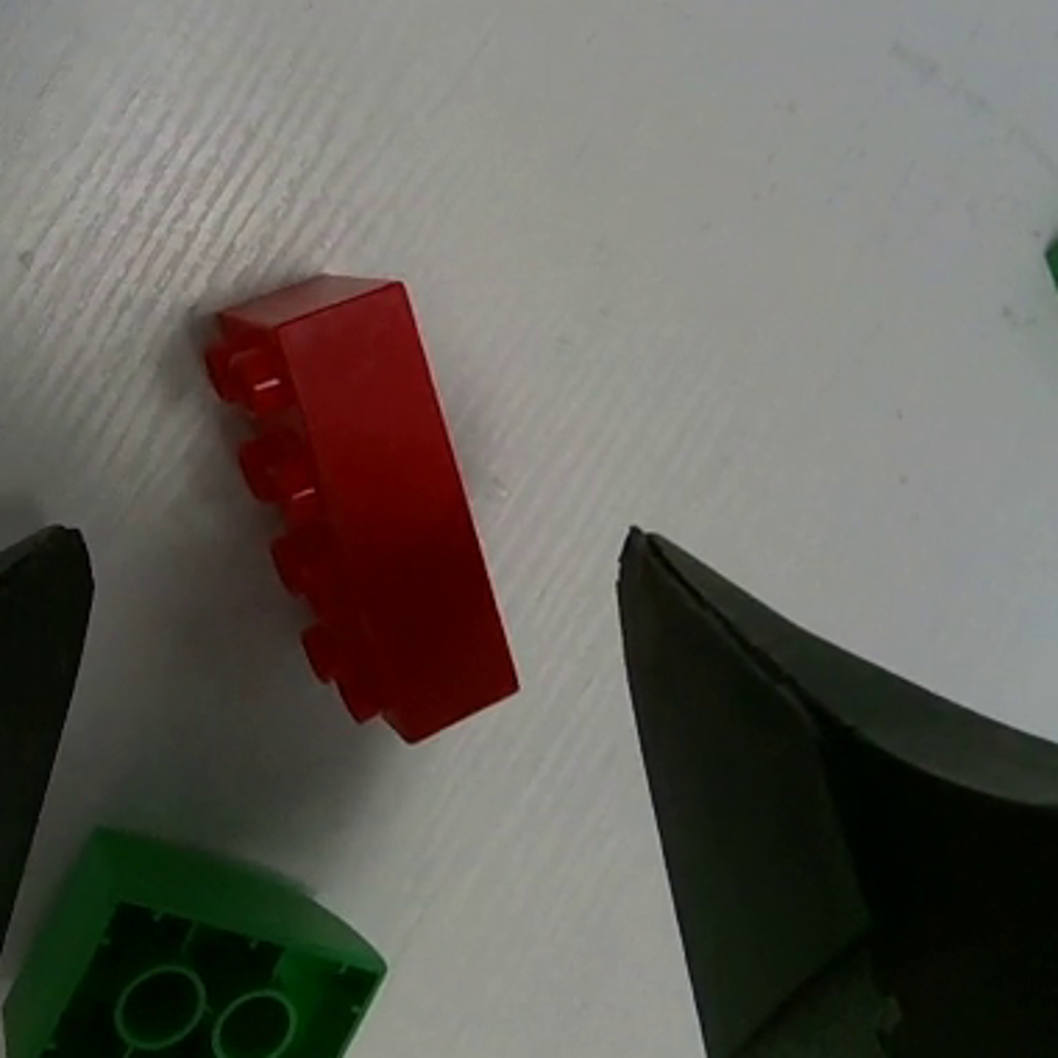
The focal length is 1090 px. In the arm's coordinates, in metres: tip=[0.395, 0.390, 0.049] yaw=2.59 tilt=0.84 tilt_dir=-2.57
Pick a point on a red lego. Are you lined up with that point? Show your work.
Red lego: pixel (324, 360)
Going straight down, the gripper lands at: (350, 555)
Offset right in the image ≈ -0.005 m
Offset up in the image ≈ 0.027 m
Image right, in the arm's axes = (cos(yaw), sin(yaw)) = (cos(2.59), sin(2.59)) = (-0.852, 0.524)
Image up, in the arm's axes = (-sin(yaw), cos(yaw)) = (-0.524, -0.852)
Move = offset right × image right + offset up × image up = -0.005 × (-0.852, 0.524) + 0.027 × (-0.524, -0.852) = (-0.010, -0.026) m
Goal = tip + move = (0.395, 0.390) + (-0.010, -0.026) = (0.385, 0.364) m
Length of the move = √((-0.010)² + (-0.026)²) = 0.028 m
Lined up (within 0.02 m)? 0.028 ≥ 0.02, so no
